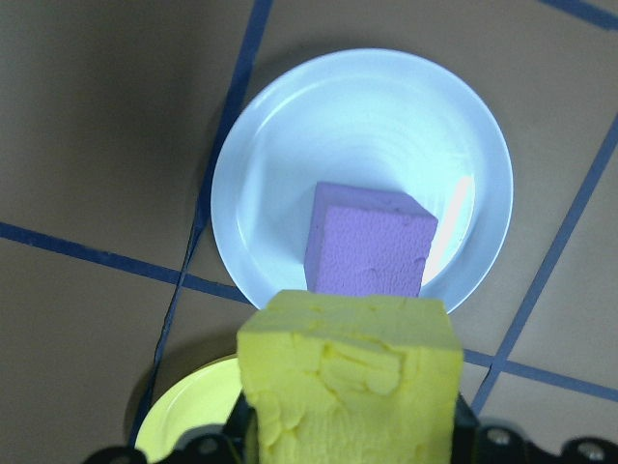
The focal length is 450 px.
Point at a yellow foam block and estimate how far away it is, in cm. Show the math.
Position in the image: (348, 378)
Opposite edges: (240, 377), (460, 377)
Apparent size = 460 - 240 = 220 px
True size ≈ 5.8 cm
Depth = focal length · true size / apparent size = 450 · 5.8 / 220 = 11.9 cm
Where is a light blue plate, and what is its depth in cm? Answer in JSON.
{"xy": [291, 145], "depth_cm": 27.3}
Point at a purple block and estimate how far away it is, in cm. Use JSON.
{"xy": [369, 241], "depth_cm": 23.1}
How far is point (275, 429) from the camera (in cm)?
12.2
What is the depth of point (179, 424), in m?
0.324
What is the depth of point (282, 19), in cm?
25.8
